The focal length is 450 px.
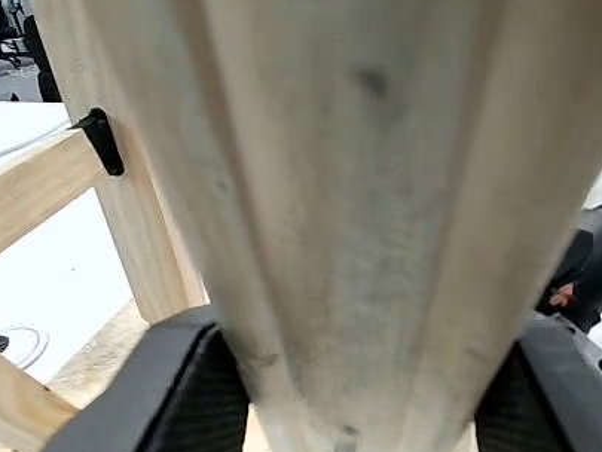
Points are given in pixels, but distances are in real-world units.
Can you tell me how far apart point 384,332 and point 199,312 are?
32 millimetres

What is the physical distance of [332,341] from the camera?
0.065m

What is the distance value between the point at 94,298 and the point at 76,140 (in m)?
0.147

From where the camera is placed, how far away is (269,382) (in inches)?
3.03

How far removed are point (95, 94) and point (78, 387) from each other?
145 mm

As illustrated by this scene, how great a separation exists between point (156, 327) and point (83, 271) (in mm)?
307

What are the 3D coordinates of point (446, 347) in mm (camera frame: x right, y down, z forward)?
(21, 17, 61)

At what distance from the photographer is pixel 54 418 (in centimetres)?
19.5

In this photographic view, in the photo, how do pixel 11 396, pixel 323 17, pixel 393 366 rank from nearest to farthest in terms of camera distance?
pixel 323 17
pixel 393 366
pixel 11 396

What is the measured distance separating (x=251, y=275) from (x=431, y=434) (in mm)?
44

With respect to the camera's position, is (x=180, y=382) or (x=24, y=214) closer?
(x=180, y=382)

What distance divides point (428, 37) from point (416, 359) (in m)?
0.043

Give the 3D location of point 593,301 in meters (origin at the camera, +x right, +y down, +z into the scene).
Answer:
(0.138, 0.035, 0.196)

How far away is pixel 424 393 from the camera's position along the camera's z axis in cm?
6.7

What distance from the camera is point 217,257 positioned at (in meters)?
0.062

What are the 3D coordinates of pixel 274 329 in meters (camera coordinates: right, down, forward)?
(-0.004, 0.016, 0.067)

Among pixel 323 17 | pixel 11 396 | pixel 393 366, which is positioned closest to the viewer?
pixel 323 17

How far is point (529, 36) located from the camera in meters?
0.041

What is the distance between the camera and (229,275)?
6.4cm

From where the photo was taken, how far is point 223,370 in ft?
0.238

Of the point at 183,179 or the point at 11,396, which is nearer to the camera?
the point at 183,179

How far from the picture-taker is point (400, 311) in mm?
59

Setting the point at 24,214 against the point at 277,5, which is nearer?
the point at 277,5
